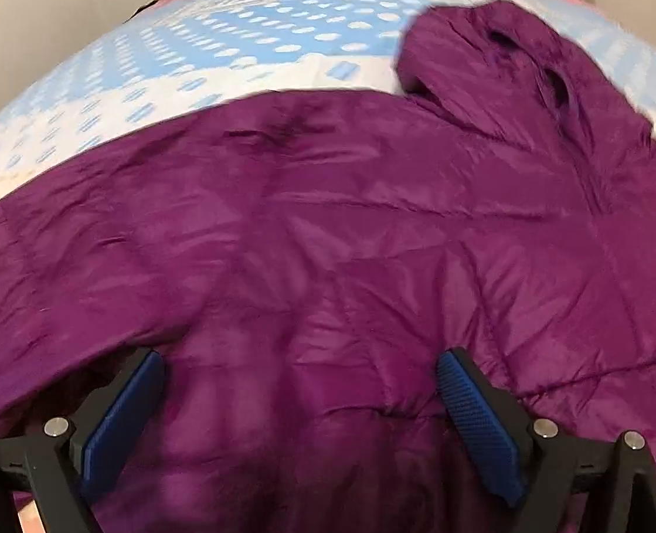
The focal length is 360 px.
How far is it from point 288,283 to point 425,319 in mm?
51

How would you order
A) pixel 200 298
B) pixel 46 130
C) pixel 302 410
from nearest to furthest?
pixel 302 410
pixel 200 298
pixel 46 130

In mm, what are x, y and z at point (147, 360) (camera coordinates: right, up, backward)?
(-54, -29, -98)

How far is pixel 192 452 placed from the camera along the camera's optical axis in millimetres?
95

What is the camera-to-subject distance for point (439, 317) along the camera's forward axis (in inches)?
4.85

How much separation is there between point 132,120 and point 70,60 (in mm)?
588

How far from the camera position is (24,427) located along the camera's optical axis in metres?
0.095

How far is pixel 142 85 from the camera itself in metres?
0.334

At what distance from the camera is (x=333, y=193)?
161 millimetres

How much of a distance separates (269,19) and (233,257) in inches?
18.61

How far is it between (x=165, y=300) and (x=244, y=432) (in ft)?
0.187

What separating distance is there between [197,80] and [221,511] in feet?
1.170

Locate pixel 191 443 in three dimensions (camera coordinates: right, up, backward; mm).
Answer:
(-41, -55, -97)

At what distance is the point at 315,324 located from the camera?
12.3 centimetres

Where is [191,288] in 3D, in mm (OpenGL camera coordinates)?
(-51, -9, -129)

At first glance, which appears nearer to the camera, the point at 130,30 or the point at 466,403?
the point at 466,403

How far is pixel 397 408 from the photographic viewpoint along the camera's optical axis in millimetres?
105

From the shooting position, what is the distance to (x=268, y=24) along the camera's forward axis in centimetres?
42.1

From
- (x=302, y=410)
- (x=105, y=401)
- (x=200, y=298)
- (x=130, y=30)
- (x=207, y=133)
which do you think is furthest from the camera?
(x=130, y=30)

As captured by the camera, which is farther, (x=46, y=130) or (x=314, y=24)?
(x=314, y=24)

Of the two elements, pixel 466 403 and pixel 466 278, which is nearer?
pixel 466 403

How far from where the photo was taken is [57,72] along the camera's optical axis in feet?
1.694

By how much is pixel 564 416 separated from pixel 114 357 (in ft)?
0.518
